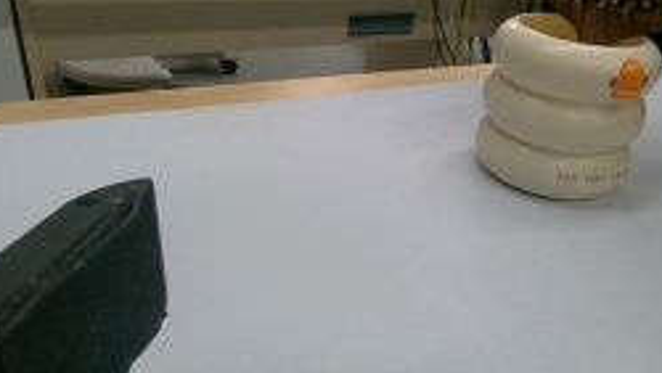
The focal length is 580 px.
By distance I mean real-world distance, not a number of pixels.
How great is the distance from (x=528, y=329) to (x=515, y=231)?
8.0cm

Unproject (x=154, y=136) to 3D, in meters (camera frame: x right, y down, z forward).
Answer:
(-0.119, -0.035, 0.401)

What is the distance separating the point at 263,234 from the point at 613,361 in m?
0.178

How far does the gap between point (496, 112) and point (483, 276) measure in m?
0.117

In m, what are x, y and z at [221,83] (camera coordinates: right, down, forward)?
(-0.389, -0.371, 2.079)

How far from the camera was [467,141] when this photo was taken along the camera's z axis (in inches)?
16.67

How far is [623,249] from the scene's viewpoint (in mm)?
310

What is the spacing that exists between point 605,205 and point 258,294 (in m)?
0.225

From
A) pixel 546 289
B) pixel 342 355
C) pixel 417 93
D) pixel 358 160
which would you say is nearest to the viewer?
pixel 342 355

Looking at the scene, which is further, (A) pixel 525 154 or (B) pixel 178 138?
(B) pixel 178 138

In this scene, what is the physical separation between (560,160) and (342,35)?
135.8 centimetres

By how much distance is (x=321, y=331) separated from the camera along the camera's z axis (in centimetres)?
24.8

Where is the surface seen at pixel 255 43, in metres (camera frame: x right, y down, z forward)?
(-0.199, -0.383, 1.542)

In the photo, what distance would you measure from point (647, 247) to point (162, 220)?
0.268 meters

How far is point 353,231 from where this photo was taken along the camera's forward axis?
314 millimetres

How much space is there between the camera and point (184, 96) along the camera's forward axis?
0.507 metres

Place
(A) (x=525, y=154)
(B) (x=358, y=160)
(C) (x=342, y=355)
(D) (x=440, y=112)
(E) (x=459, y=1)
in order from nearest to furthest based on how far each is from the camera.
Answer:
(C) (x=342, y=355), (A) (x=525, y=154), (B) (x=358, y=160), (D) (x=440, y=112), (E) (x=459, y=1)

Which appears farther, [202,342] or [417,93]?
[417,93]

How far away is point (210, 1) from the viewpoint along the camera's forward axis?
1.432 m

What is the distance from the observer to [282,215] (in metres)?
0.325

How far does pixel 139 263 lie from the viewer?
0.278 ft

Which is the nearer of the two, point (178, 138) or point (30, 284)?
point (30, 284)

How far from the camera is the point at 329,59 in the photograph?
2.010 metres
